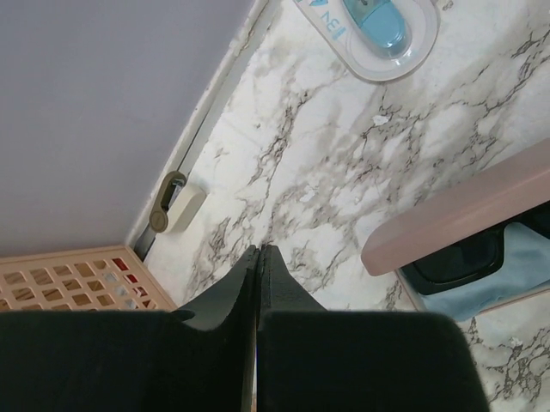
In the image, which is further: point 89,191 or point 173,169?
point 173,169

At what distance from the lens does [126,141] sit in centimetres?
33.5

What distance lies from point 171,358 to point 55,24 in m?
0.283

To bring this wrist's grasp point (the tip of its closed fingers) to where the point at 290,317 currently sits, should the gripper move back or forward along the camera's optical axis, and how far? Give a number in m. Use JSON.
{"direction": "back", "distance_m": 0.115}

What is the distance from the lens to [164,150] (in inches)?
14.87

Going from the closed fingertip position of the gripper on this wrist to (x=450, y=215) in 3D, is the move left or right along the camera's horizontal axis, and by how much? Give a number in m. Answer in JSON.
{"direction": "right", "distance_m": 0.097}

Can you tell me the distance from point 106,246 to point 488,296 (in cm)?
38.9

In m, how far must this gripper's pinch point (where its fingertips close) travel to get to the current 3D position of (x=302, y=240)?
0.155

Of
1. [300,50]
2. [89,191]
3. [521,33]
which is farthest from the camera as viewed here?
[89,191]

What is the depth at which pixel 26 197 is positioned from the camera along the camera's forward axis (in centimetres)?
29.5

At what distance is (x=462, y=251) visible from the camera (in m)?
0.228

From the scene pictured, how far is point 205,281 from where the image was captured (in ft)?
1.177

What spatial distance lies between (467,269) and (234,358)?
0.729 ft

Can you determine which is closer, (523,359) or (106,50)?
(523,359)

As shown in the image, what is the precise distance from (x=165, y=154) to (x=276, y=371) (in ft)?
1.254

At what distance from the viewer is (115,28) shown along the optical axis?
26.1 centimetres

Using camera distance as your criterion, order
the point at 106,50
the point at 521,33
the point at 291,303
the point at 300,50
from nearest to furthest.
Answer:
the point at 291,303, the point at 521,33, the point at 106,50, the point at 300,50

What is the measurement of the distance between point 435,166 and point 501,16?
107mm

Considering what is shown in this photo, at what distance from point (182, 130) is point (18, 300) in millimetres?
223

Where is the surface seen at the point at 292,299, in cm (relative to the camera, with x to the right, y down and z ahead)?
(0.4, 2.3, 8.6)

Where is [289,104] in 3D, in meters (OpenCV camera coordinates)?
(0.010, -0.097, 0.307)

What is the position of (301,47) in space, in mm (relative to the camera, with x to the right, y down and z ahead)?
(21, -146, 300)

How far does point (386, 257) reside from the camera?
0.190 metres

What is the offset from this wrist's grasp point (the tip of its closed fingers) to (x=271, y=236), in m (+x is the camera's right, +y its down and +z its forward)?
(0.001, 0.006, 0.168)

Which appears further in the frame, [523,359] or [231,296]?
[523,359]

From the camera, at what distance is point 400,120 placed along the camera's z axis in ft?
0.850

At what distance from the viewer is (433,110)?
9.75 inches
